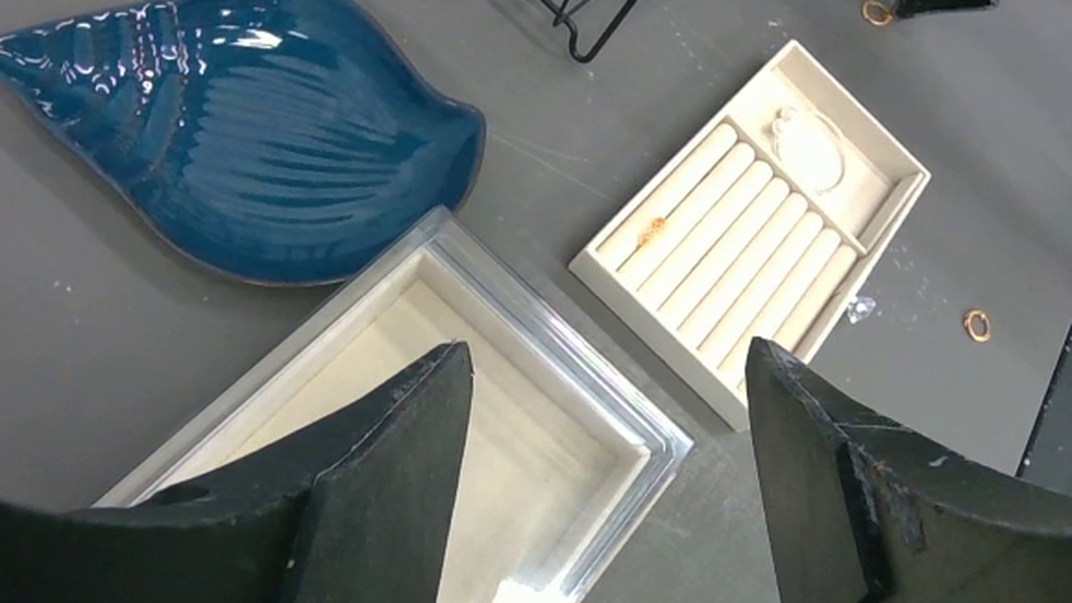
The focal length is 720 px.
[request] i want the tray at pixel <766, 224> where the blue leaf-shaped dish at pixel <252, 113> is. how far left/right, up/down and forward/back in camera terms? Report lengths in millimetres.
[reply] left: 273, up: 50 and back: 86
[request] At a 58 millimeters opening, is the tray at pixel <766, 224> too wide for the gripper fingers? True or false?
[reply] true
